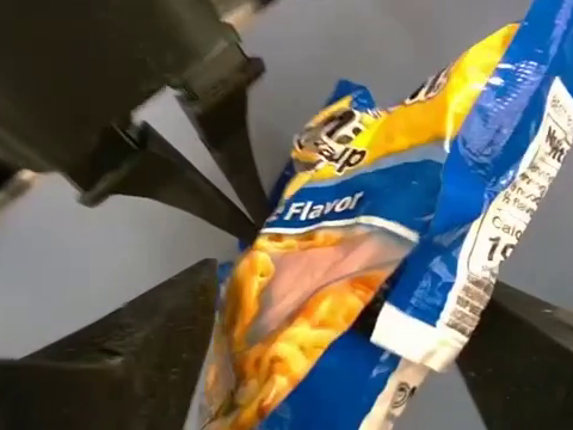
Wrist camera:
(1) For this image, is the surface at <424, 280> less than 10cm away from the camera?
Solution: yep
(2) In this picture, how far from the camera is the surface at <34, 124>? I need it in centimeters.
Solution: Maybe 6.7cm.
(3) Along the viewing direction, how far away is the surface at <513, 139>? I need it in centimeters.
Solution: Somewhere near 6.8cm.
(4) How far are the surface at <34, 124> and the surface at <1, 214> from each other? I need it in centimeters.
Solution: 27.3cm
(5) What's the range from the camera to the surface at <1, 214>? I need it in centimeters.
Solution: 28.6cm, roughly.
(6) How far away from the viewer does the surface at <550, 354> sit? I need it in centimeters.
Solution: 6.3cm, roughly.
